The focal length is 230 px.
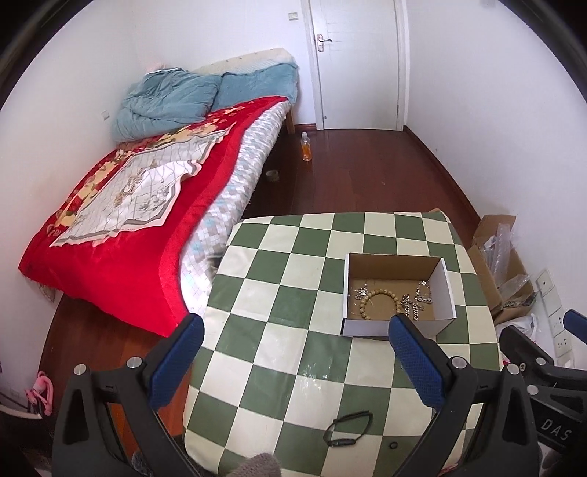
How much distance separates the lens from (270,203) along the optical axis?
1351 millimetres

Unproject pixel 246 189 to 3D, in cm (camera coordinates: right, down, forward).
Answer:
(-16.3, -19.8, 72.5)

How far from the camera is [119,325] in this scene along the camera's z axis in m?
0.86

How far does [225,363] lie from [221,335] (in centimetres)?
5.4

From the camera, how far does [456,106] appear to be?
3.167 feet

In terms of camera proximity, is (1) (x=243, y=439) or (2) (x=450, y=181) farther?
(2) (x=450, y=181)

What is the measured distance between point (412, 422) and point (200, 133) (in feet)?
5.07

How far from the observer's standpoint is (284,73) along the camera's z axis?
4.989 ft

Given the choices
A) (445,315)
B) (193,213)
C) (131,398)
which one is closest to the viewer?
(131,398)

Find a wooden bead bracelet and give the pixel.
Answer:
[380, 303]

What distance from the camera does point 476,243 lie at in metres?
0.74

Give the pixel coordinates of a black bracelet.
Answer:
(347, 429)

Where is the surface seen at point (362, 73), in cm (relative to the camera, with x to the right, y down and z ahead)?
(64.5, -167.3, 160.6)

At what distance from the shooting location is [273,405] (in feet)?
0.93

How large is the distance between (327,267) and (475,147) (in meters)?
1.25

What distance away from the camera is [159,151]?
1076mm

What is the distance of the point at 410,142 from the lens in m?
1.80

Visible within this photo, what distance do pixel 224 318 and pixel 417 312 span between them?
0.36 m

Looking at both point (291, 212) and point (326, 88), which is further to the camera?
point (326, 88)

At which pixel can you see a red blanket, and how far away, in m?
(144,260), 0.450 m

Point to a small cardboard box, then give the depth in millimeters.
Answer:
(447,290), 303 millimeters
